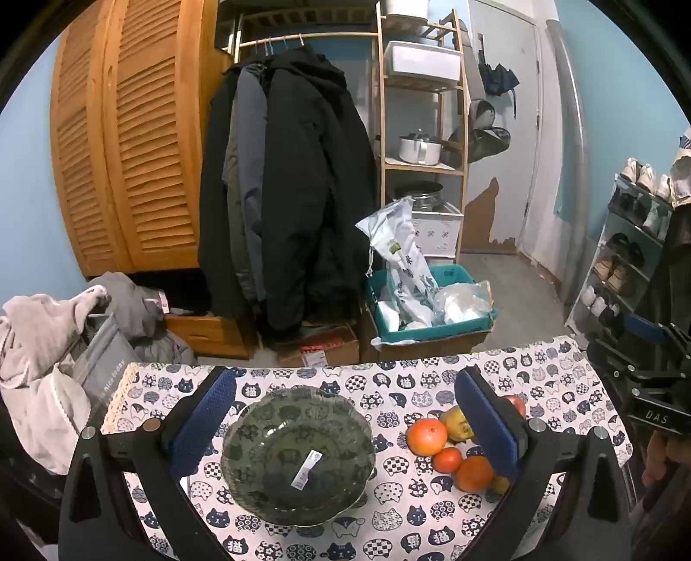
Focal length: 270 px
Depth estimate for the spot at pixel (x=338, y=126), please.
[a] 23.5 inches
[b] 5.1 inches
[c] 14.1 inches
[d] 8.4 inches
a
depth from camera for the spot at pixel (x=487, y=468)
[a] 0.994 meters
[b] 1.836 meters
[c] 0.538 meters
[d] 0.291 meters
d
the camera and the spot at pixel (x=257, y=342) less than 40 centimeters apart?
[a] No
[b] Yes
a
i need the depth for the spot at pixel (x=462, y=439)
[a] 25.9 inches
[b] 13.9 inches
b
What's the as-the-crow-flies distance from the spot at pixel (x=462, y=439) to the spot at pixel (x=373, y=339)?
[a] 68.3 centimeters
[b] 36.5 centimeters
b
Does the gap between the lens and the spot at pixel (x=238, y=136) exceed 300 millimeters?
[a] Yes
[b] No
a
